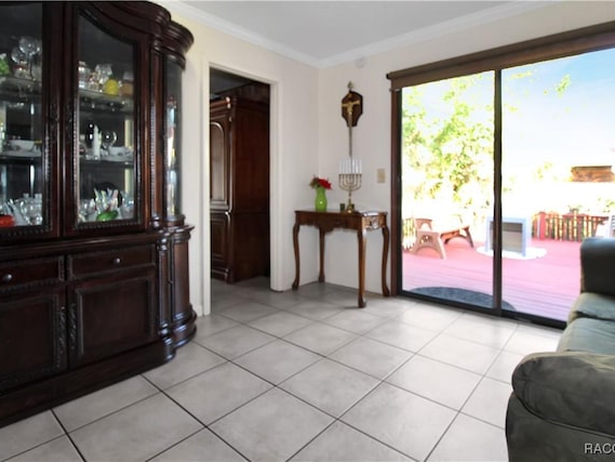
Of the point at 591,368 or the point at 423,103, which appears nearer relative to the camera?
the point at 591,368

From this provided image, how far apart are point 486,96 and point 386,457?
9.60 feet

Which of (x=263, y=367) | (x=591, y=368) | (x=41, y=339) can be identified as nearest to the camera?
(x=591, y=368)

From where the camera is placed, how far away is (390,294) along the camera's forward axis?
384 centimetres

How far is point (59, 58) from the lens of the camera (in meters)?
1.95

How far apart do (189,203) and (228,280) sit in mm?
1542

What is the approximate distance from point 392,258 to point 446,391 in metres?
1.90

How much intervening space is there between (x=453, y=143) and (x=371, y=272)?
1528 millimetres

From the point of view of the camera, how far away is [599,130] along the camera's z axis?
2720 mm

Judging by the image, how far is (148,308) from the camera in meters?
2.37

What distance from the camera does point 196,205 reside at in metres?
3.26

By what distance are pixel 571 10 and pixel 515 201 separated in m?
1.45

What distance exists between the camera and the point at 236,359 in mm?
2437

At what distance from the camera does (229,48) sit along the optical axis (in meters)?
3.42

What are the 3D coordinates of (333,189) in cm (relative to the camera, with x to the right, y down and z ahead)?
(30, -47, 428)

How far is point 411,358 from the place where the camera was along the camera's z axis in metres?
2.42

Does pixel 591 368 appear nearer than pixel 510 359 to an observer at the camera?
Yes

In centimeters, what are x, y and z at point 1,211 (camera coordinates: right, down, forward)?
(-150, -10, 190)

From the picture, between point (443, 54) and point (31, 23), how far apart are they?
119 inches

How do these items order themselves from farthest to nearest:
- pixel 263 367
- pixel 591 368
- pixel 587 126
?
pixel 587 126
pixel 263 367
pixel 591 368

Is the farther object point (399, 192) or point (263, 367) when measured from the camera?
point (399, 192)

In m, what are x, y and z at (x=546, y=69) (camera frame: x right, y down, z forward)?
(1.90, -1.28, 2.94)

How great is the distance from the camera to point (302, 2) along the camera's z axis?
295 cm
